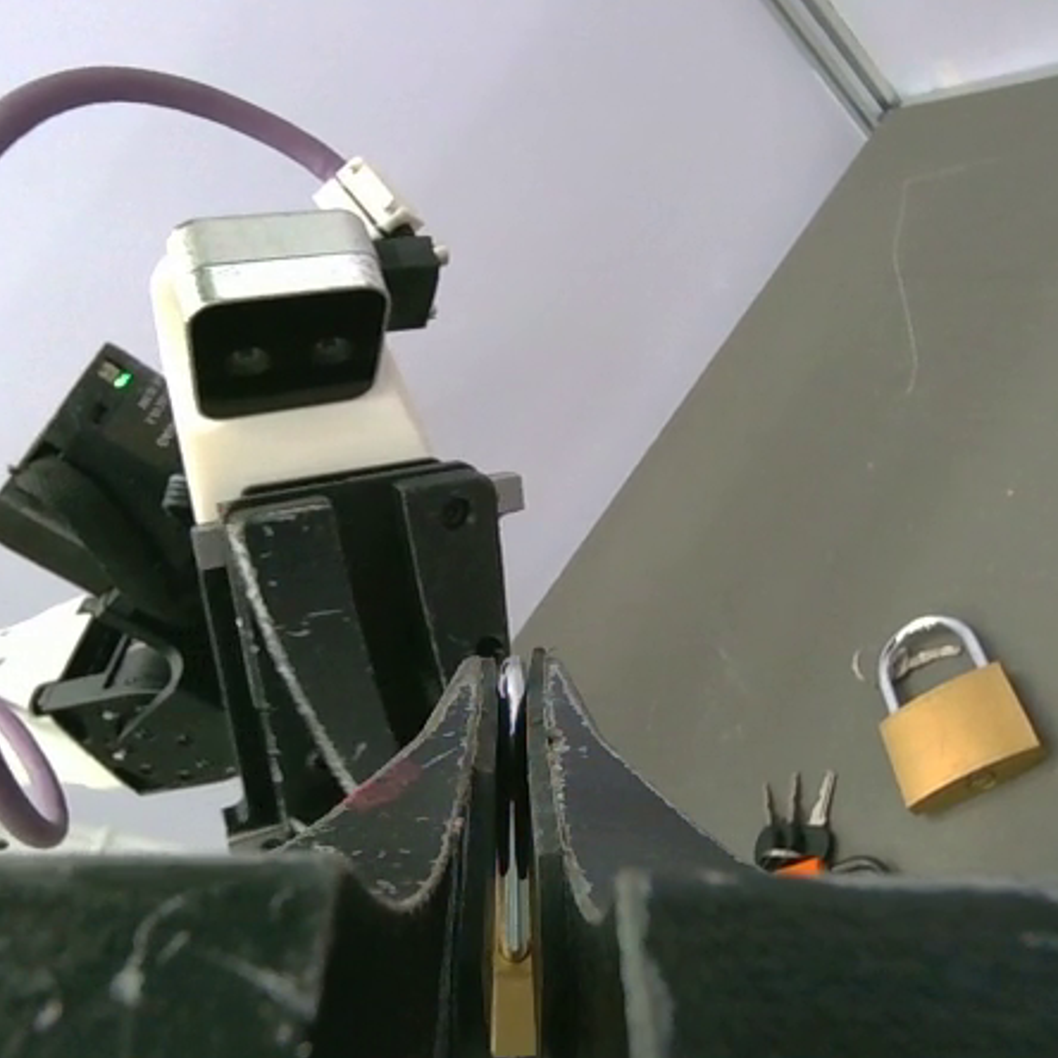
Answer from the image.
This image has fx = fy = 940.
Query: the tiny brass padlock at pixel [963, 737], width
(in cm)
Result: approximately 6.3 centimetres
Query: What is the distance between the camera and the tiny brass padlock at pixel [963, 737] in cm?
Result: approximately 42.7 centimetres
